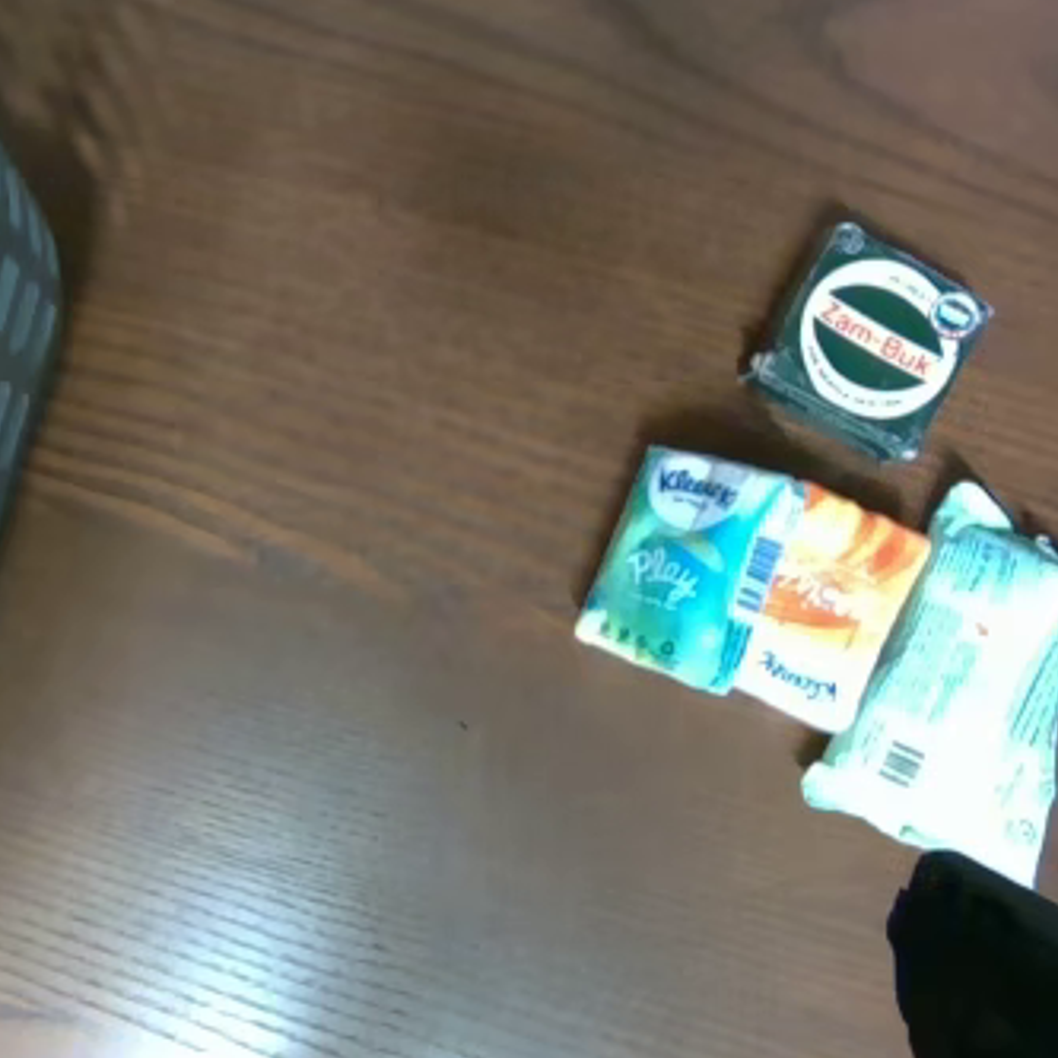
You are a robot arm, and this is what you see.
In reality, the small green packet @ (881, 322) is 63 millimeters wide.
